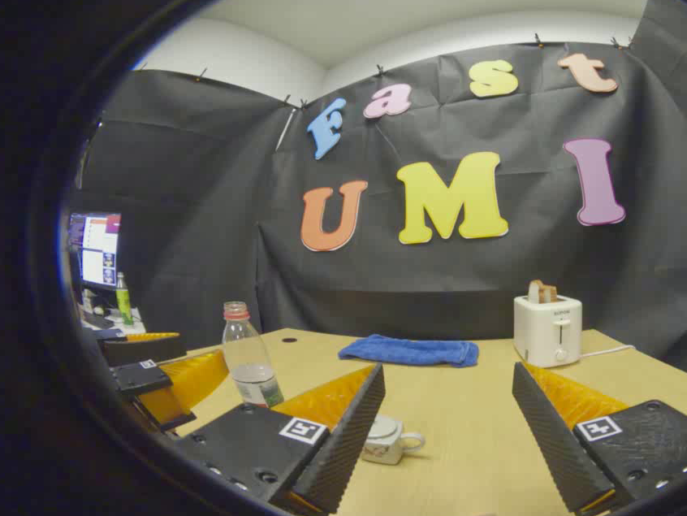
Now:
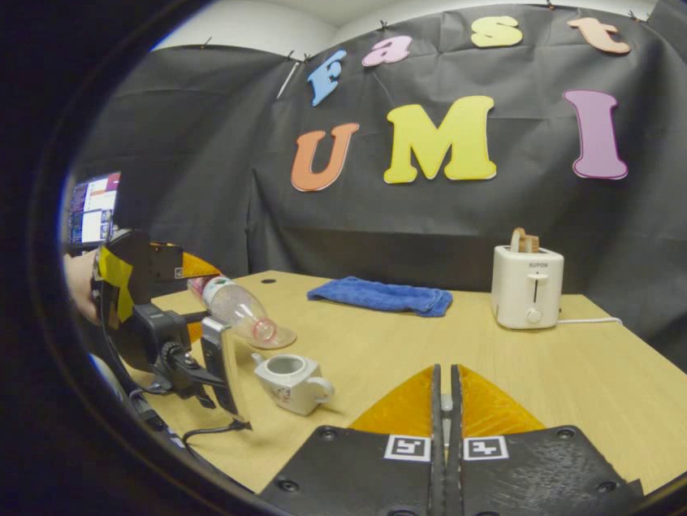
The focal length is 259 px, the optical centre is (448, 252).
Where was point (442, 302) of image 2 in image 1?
[472, 352]
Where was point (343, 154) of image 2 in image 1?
[355, 214]
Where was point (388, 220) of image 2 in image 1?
[407, 278]
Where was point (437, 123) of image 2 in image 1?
[447, 182]
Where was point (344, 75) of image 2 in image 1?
[346, 126]
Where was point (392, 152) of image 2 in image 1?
[405, 212]
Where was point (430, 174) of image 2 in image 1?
[445, 234]
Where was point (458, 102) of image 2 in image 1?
[466, 160]
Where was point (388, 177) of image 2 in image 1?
[403, 238]
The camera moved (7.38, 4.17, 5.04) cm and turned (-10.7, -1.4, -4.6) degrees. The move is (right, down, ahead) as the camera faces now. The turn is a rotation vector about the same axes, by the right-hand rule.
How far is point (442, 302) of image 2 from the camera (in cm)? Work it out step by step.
In image 1: (472, 352)
Lens distortion: too large to triangulate
Depth ≈ 62.1 cm
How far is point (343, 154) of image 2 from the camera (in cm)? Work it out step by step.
In image 1: (355, 214)
Lens distortion: too large to triangulate
Depth ≈ 84.1 cm
